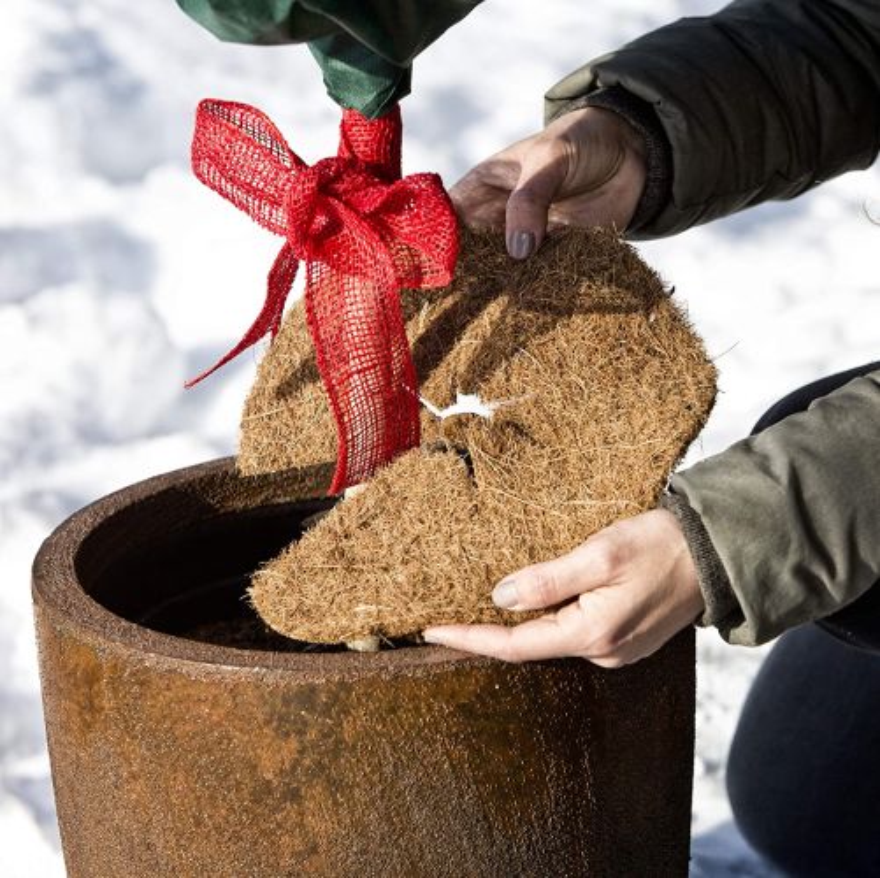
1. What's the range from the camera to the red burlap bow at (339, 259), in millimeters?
The range from the camera to the red burlap bow at (339, 259) is 1480 millimeters.
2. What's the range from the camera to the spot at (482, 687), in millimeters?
The range from the camera to the spot at (482, 687) is 1400 millimeters.
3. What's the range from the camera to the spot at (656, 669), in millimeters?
The range from the camera to the spot at (656, 669) is 1495 millimeters.
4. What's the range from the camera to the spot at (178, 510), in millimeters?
The range from the camera to the spot at (178, 510) is 1700 millimeters.
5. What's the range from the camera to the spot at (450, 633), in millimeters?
The range from the camera to the spot at (450, 633) is 1403 millimeters.
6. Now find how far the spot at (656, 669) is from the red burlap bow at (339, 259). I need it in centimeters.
Between the red burlap bow at (339, 259) and the spot at (656, 669), the distance is 32.9 centimeters.
